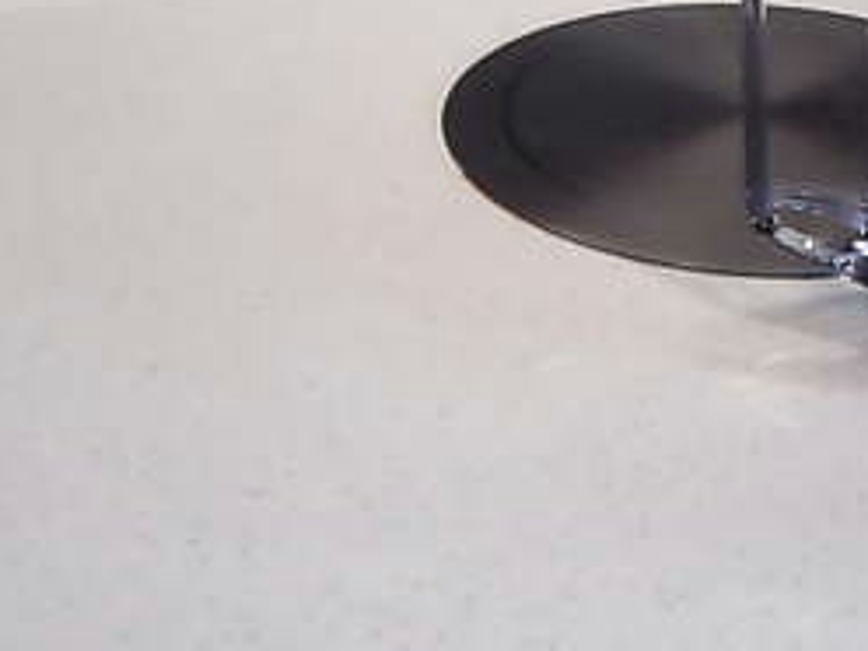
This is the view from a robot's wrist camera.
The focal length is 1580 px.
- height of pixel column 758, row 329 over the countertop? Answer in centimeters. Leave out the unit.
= 0.0
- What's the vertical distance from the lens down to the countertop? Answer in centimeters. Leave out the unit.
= 18.6
